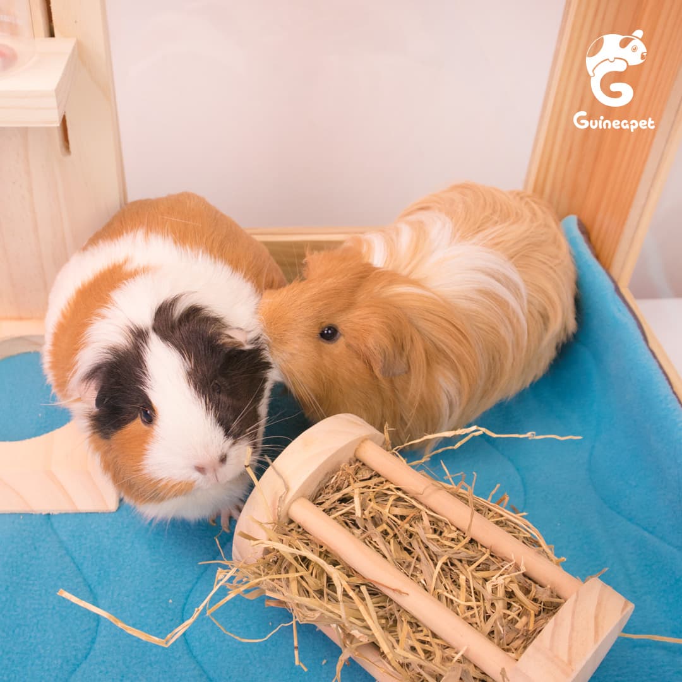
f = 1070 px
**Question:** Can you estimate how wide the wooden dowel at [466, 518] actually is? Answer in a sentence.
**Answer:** In reality, the wooden dowel at [466, 518] is 1.2 cm wide.

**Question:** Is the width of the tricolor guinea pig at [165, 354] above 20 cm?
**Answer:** no

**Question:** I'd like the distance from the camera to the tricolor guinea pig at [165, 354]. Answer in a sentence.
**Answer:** In camera coordinates, the tricolor guinea pig at [165, 354] has a depth of 56.9 cm.

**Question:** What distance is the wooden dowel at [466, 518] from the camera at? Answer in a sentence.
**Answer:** Along the camera's viewing axis, the wooden dowel at [466, 518] is 53.9 cm out.

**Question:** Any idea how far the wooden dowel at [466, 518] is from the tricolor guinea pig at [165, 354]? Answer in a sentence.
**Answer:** The tricolor guinea pig at [165, 354] lies at a distance from the wooden dowel at [466, 518] of about 17.9 cm.

